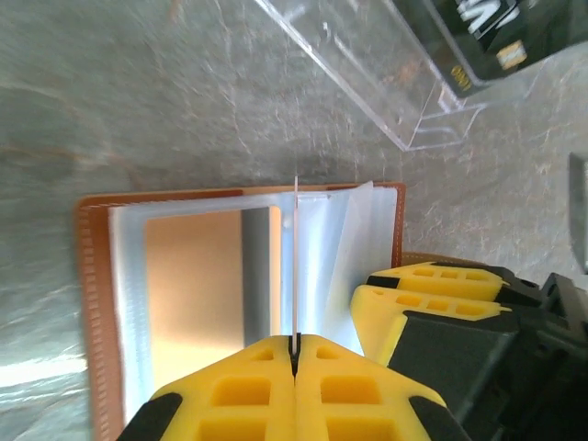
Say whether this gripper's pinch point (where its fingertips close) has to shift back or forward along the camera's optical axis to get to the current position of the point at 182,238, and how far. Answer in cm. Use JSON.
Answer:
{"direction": "forward", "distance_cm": 3.1}

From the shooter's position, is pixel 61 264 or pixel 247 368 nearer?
pixel 247 368

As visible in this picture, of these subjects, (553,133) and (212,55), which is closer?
(212,55)

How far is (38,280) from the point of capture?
110 mm

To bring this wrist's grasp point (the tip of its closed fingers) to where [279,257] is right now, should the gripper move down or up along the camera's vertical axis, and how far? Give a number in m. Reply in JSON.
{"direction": "up", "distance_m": 0.020}

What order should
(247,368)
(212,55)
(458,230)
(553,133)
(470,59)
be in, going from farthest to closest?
(553,133), (458,230), (470,59), (212,55), (247,368)

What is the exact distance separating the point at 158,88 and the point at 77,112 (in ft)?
0.086

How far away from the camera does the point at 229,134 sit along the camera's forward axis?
138mm

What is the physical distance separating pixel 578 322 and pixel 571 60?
283 millimetres

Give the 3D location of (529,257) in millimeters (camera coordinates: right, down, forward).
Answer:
(223, 34, 333)

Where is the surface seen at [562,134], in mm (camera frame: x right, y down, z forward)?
(250, -80, 328)

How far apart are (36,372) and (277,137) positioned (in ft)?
0.390

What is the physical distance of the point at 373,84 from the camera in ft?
0.581

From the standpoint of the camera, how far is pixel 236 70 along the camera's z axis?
136 mm

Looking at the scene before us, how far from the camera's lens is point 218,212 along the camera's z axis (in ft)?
0.428

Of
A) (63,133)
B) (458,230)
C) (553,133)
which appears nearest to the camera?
(63,133)

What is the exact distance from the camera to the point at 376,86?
0.584 feet

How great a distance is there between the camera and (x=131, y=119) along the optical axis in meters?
0.118

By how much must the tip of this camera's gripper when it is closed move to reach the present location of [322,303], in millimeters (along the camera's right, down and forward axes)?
(14, 3, 73)

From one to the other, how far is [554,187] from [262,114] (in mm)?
325

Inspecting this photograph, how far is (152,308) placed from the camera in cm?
12.3

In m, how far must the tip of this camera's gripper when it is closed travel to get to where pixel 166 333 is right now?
0.056

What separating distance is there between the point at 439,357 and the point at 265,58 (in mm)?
133

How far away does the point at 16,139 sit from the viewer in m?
0.101

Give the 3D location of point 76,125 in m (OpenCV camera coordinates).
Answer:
(-0.065, -0.029, 0.109)

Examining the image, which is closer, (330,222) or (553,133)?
(330,222)
